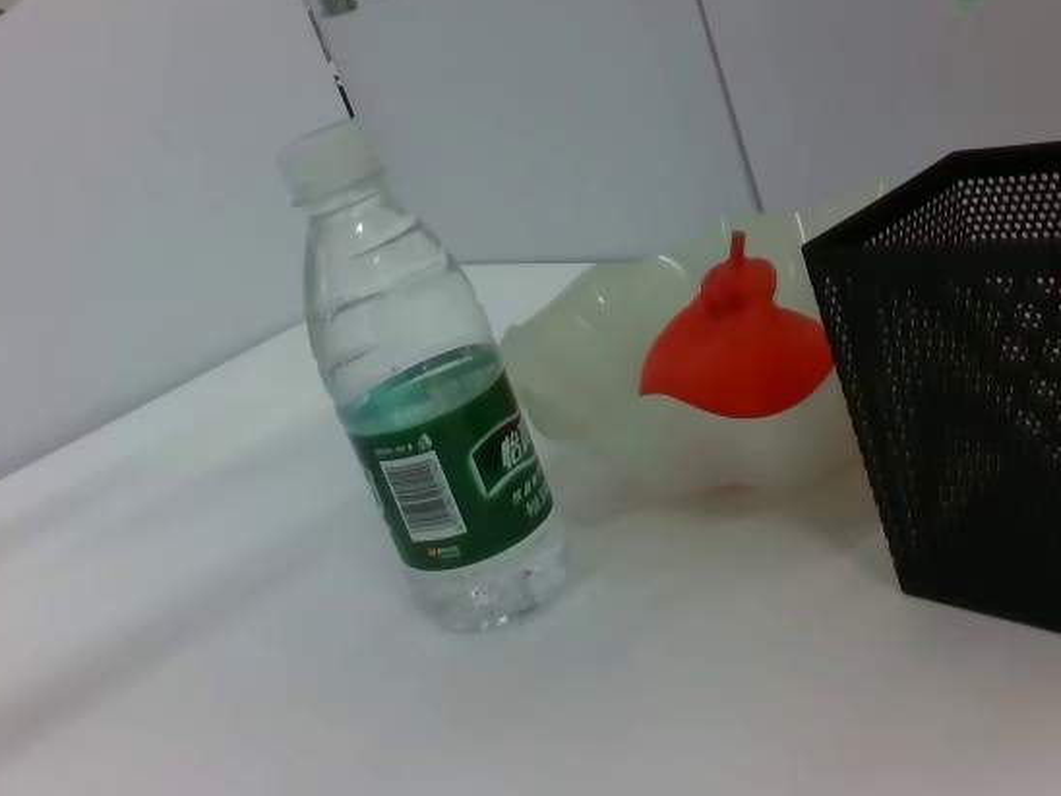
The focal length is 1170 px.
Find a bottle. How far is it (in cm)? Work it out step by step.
Location: (424, 428)
Edges: (312, 134), (518, 614)
Size in pixels = sqrt((518 - 312)^2 + (614 - 134)^2) = 522 px
True size ≈ 17.8 cm
Distance from the camera = focal length * true size / size in pixels = 1170 * 17.8 / 522 = 39.9 cm
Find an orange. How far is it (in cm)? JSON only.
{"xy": [736, 341], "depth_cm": 42.9}
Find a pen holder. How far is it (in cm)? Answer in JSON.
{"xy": [965, 392], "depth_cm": 29.2}
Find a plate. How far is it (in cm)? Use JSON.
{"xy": [597, 370], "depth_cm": 52.2}
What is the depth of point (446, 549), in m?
0.397
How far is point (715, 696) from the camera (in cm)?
33.6
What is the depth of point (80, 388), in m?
0.901
